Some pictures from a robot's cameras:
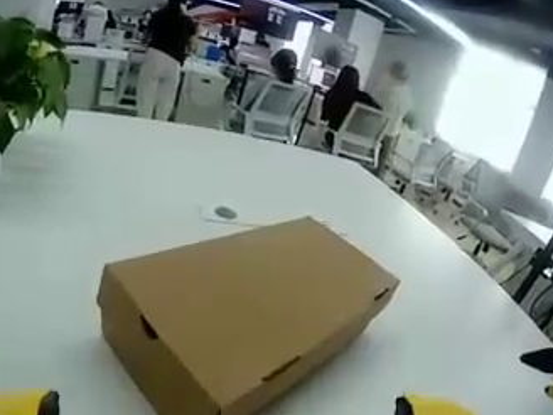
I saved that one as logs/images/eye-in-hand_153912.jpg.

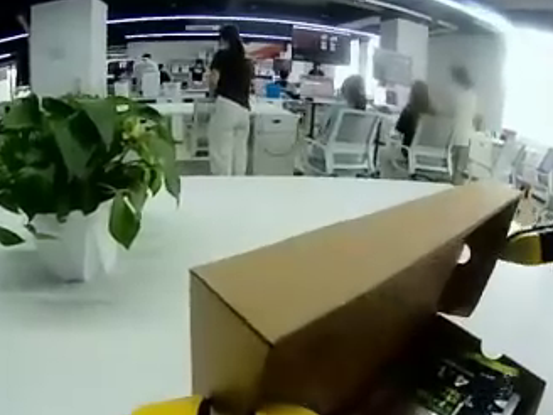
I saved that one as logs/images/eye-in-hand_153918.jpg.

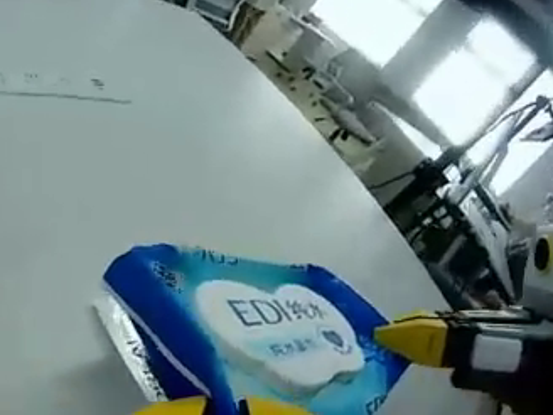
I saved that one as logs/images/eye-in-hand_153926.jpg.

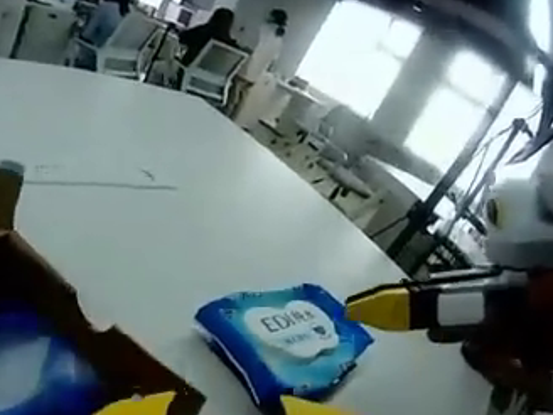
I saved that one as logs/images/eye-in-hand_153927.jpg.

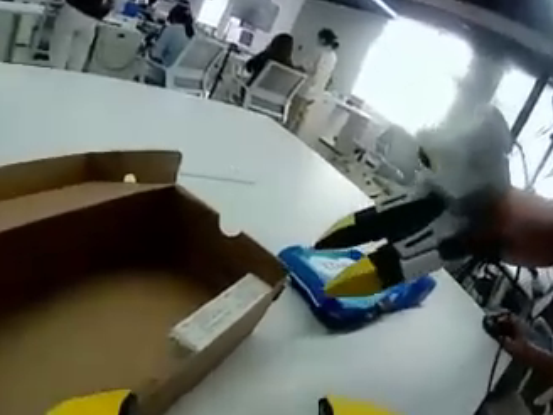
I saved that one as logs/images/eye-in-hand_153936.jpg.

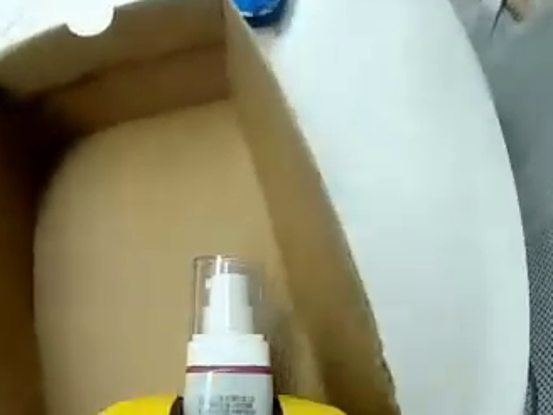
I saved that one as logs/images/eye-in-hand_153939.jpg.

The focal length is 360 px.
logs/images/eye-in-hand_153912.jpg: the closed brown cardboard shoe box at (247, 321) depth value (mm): 268
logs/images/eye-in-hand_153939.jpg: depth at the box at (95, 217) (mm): 193
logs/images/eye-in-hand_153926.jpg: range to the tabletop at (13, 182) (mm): 209
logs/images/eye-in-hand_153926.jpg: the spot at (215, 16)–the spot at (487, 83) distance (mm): 2942
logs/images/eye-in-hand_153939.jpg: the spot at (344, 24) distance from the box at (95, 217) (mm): 285
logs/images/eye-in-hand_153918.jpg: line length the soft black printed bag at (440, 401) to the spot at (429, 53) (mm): 6181
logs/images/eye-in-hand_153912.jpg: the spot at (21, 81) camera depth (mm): 406
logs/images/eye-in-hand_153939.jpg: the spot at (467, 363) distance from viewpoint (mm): 169
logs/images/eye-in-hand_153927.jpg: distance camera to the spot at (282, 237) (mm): 566
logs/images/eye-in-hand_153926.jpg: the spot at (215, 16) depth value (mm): 2536
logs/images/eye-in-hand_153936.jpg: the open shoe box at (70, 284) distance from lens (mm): 280
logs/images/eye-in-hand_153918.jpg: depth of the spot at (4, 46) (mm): 3885
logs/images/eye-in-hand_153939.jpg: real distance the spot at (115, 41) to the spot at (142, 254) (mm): 124
